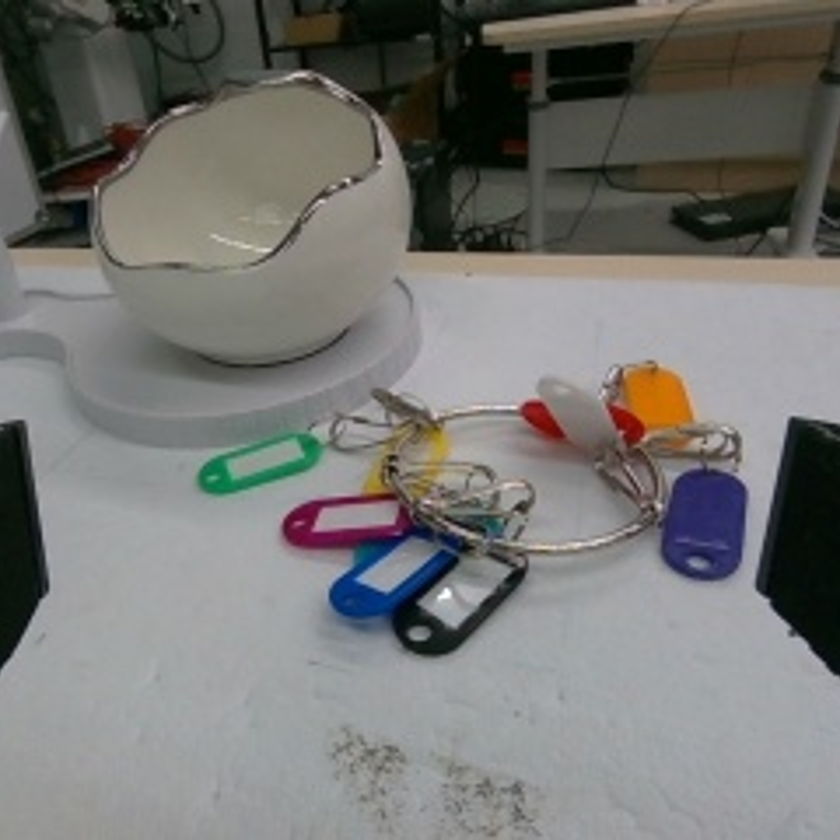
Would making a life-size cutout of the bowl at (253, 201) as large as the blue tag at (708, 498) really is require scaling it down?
Yes.

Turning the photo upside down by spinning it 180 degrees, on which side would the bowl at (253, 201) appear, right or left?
Right.

